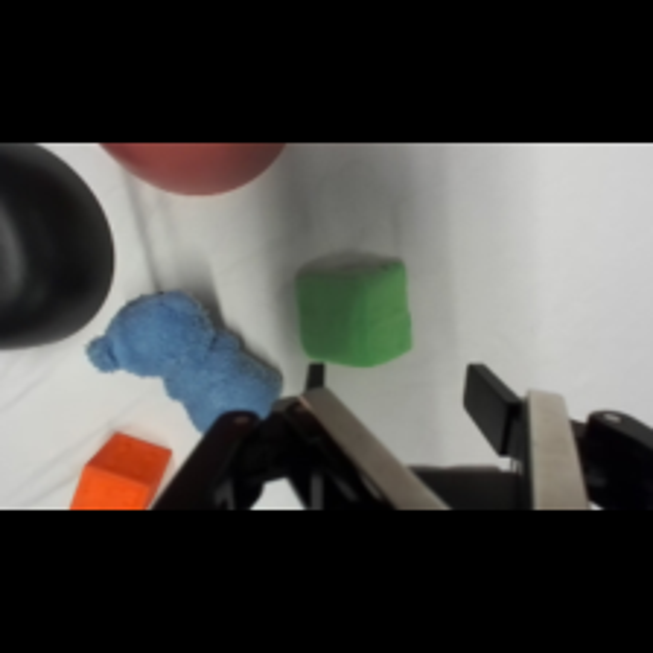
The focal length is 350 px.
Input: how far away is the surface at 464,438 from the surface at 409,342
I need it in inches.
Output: 4.9 inches
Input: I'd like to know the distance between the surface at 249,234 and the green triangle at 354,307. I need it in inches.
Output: 4.3 inches
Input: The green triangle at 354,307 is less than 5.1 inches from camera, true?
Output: No
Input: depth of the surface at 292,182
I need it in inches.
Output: 11.5 inches
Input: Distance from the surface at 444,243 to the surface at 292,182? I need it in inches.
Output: 5.6 inches
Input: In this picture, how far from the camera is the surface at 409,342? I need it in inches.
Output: 13.0 inches
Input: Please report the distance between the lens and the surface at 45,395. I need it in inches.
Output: 12.5 inches
